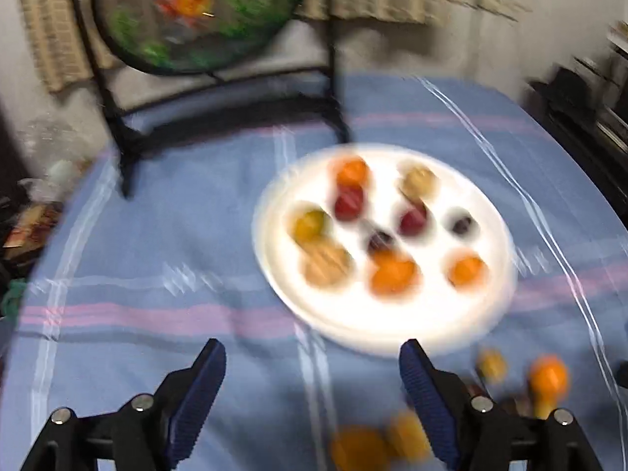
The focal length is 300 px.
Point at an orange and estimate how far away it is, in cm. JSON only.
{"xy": [549, 377], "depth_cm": 18.4}
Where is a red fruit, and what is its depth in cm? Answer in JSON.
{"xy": [351, 200], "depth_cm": 29.3}
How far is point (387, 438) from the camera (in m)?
0.19
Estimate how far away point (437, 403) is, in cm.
7.8
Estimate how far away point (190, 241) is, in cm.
32.1
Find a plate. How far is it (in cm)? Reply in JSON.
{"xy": [447, 319], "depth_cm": 24.8}
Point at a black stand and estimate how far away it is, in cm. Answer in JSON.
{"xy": [299, 106], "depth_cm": 42.3}
